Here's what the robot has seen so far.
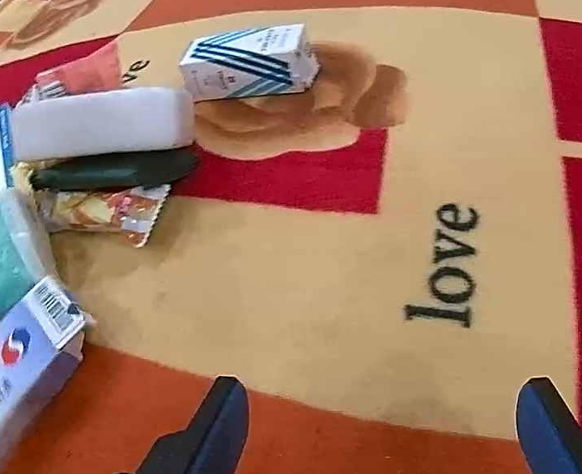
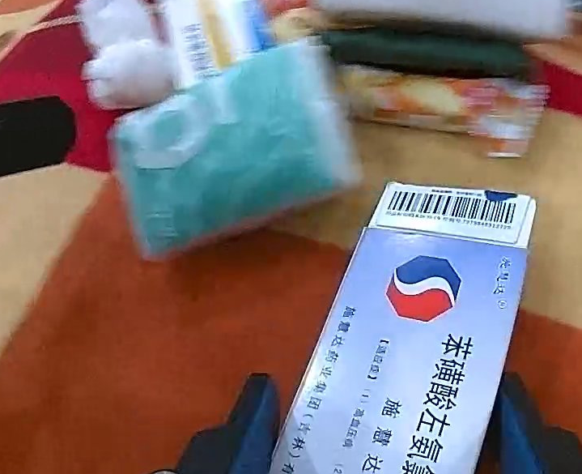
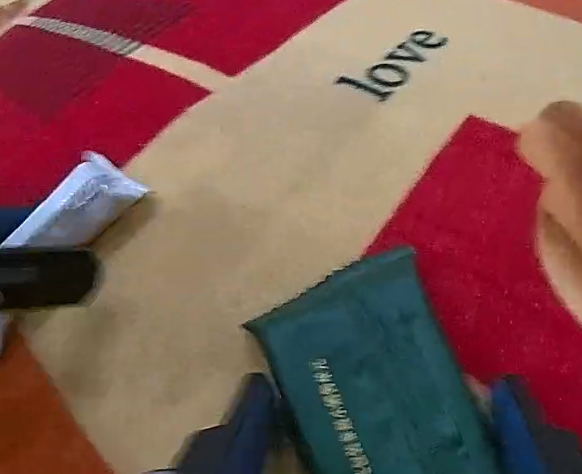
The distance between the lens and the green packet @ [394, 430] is 9 cm.
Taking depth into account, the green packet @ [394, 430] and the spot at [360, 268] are 4 cm apart.
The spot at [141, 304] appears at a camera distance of 12 cm.
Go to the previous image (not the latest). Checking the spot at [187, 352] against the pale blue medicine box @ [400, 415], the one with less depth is the pale blue medicine box @ [400, 415].
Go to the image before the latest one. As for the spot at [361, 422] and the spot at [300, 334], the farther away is the spot at [300, 334].
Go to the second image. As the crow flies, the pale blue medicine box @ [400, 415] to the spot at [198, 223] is 7 cm.
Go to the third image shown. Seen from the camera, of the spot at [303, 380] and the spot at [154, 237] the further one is the spot at [154, 237].
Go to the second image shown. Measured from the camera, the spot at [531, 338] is 10 cm away.
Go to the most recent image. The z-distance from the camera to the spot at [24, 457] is 10 cm.
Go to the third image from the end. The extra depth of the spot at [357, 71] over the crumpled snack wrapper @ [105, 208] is 4 cm.
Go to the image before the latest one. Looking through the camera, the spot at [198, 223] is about 12 cm away.
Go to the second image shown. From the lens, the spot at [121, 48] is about 17 cm away.
